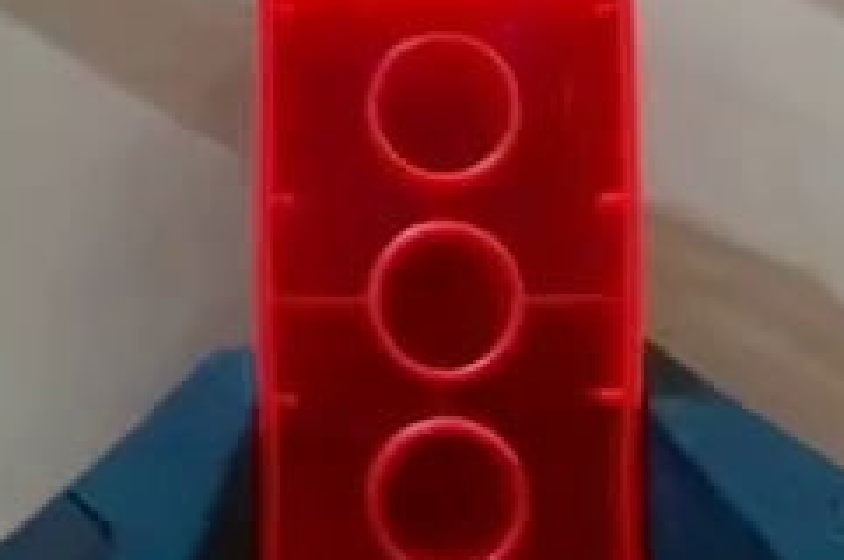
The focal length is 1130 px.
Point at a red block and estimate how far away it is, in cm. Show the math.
Position in the image: (446, 176)
Edges: (260, 315), (635, 315)
Apparent size = 635 − 260 = 375 px
Actual size ≈ 2.9 cm
Depth = focal length × actual size / apparent size = 1130 × 2.9 / 375 = 8.7 cm
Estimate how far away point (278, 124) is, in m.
0.090
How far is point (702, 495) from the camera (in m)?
0.075
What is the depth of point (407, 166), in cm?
8.7
